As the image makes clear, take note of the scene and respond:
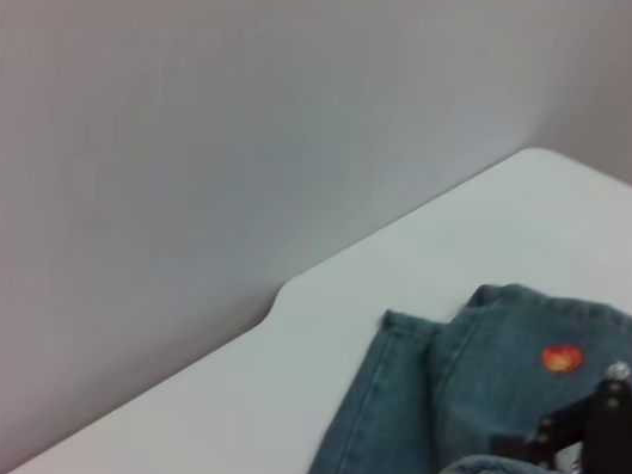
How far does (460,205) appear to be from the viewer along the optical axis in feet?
2.398

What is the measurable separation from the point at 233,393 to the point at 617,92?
69.6 centimetres

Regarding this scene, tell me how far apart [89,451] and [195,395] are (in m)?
0.080

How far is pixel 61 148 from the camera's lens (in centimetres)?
39.5

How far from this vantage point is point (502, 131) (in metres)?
0.776

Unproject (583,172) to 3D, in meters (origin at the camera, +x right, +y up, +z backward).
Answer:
(0.287, 0.069, -0.798)

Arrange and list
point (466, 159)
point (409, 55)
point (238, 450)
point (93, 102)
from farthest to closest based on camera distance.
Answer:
point (466, 159) → point (409, 55) → point (238, 450) → point (93, 102)

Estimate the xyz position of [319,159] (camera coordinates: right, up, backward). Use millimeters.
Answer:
(3, 61, -569)

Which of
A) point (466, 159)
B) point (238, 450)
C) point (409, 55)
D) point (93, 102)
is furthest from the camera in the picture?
point (466, 159)

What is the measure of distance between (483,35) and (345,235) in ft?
0.707

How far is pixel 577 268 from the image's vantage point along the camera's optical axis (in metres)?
0.664

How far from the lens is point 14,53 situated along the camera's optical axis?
1.151 feet

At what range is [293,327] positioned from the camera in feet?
1.882

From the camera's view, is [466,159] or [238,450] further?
[466,159]

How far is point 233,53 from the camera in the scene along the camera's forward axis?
1.485 ft

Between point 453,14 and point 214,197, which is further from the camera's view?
point 453,14

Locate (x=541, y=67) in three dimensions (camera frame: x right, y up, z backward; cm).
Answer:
(23.4, 17.6, -76.9)

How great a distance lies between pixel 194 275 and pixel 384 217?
225mm

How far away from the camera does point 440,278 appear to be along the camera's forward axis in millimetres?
637

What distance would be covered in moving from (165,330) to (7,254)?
0.156m

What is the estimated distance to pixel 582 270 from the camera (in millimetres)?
661

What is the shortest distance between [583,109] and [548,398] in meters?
0.508
